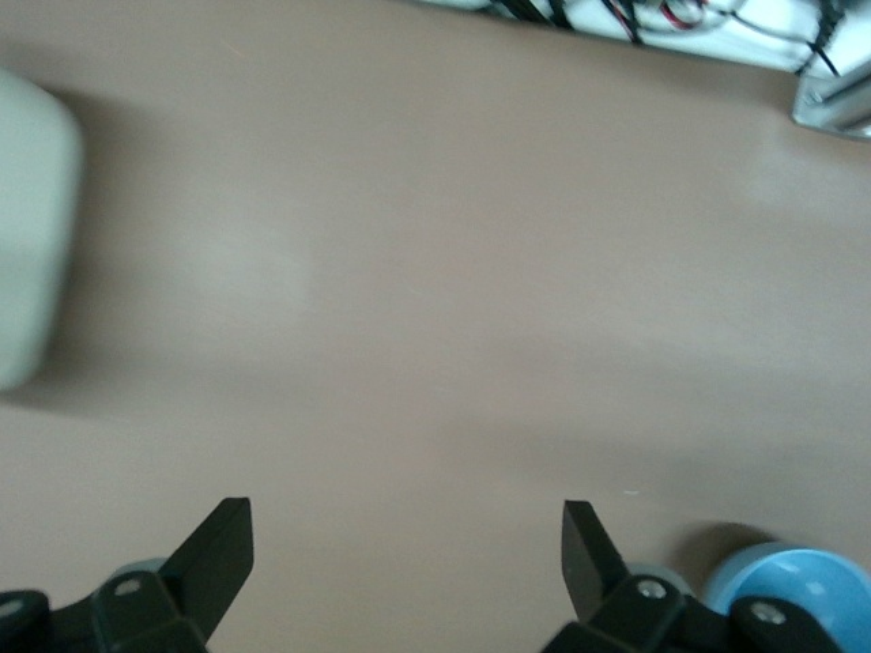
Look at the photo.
<question>From the wrist cam's point of view, where is the blue bowl at (821, 581) relative to the gripper's aim, horizontally and vertically (mm)? No need to be exact.</question>
<answer>323mm right; 165mm down</answer>
<question>Tell me the along-axis distance from the gripper's tips to the blue bowl at (821, 581). (Unit: mm) No need to be exact.</question>
<answer>252mm</answer>
